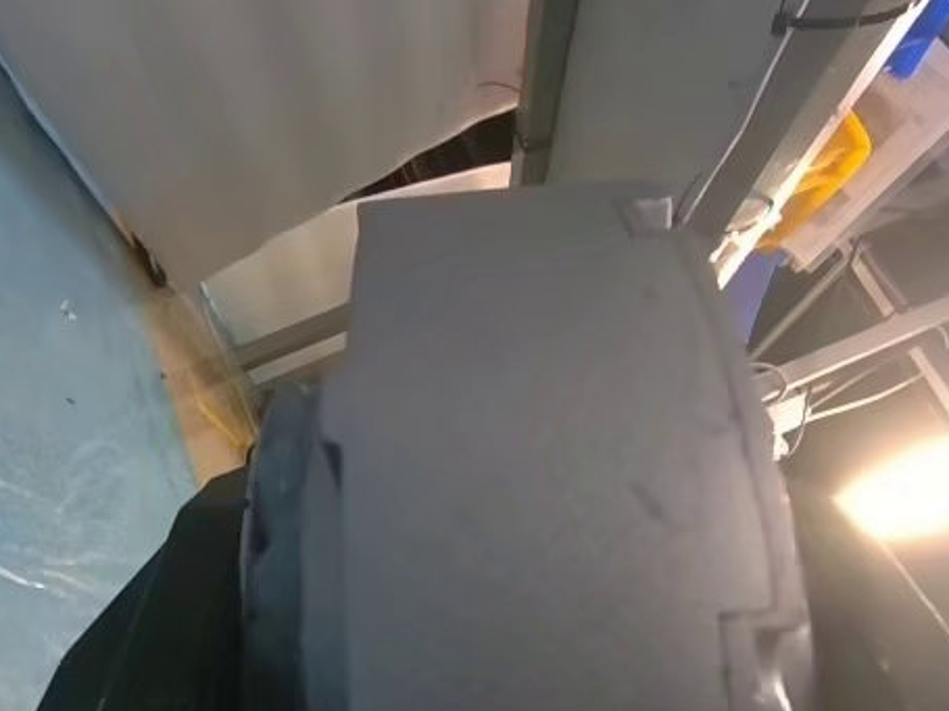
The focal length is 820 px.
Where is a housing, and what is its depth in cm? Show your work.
Pixel: (562, 566)
Edge pixels: (240, 559), (794, 538)
Span in pixels = √((794 − 240)² + (559 − 538)²) = 554 px
Physical span ≈ 4.5 cm
Distance = focal length × physical span / span in pixels = 820 × 4.5 / 554 = 6.7 cm
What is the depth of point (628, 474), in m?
0.06
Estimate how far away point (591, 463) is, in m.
0.06
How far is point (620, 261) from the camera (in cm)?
7.4
